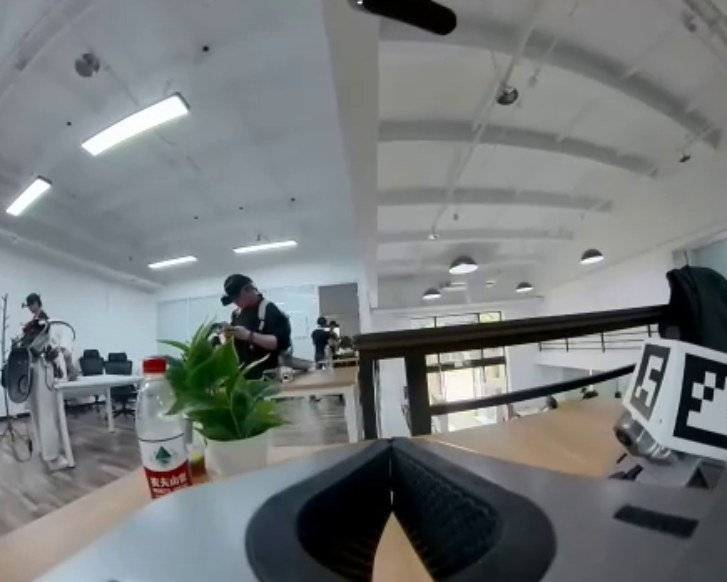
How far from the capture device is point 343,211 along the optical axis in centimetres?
536.7

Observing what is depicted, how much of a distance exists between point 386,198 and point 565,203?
4008 mm

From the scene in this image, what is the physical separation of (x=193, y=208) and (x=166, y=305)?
2.896m

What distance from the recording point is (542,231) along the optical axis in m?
5.843

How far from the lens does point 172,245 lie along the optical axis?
5581 millimetres

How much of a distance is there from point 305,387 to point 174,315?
606.3cm

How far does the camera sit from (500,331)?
768mm

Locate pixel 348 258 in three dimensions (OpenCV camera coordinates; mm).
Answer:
(-367, -790, 6129)

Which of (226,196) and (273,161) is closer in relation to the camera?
(273,161)

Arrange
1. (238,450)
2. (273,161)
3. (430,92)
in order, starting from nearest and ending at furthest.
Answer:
(238,450)
(430,92)
(273,161)

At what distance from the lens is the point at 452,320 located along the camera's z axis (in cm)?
761.4

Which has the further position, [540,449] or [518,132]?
[518,132]

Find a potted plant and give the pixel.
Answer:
(226, 395)

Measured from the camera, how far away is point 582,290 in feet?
18.515

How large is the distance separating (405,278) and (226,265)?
4891mm

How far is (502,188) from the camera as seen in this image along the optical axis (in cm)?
450.8

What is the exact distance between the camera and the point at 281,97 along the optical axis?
259.5 centimetres

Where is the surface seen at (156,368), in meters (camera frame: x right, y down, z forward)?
(-0.297, 0.101, 0.299)
